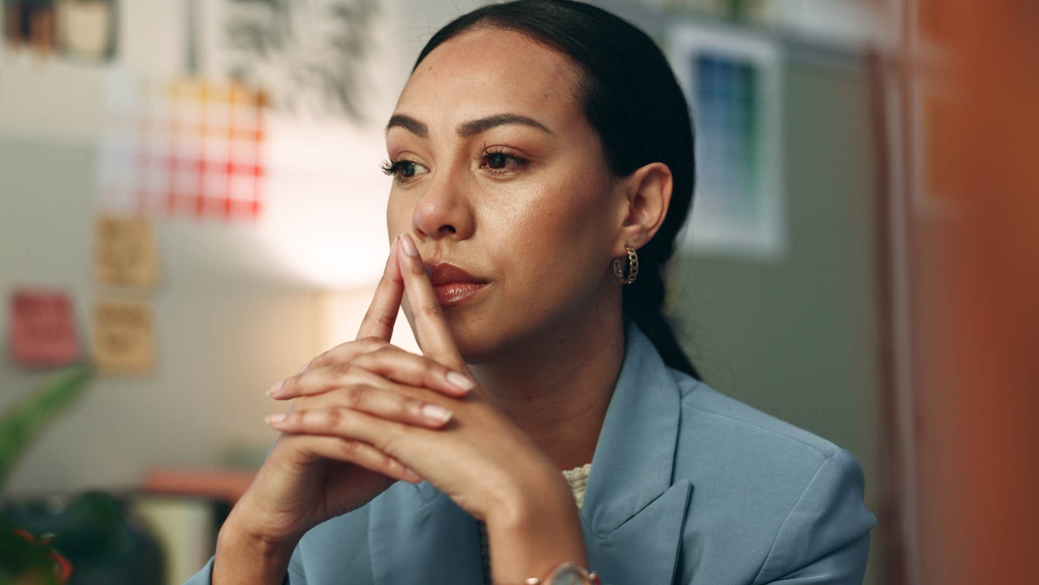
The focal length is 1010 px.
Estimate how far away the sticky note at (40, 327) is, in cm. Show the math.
Opposite edges: (45, 288), (45, 368)
Physical size ~ 19.1 cm
Size in pixels = 368 - 288 = 80 px
Distance from the camera = focal length * physical size / size in pixels = 1010 * 19.1 / 80 = 241.1 cm
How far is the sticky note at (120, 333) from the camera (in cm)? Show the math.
Opposite edges: (124, 300), (124, 375)
Physical size ~ 18.8 cm
Size in pixels = 375 - 300 = 75 px
Distance from the camera = focal length * physical size / size in pixels = 1010 * 18.8 / 75 = 253.2 cm
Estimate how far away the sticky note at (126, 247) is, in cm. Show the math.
Opposite edges: (126, 215), (126, 289)
Physical size ~ 18.6 cm
Size in pixels = 289 - 215 = 74 px
Distance from the camera = focal length * physical size / size in pixels = 1010 * 18.6 / 74 = 253.9 cm
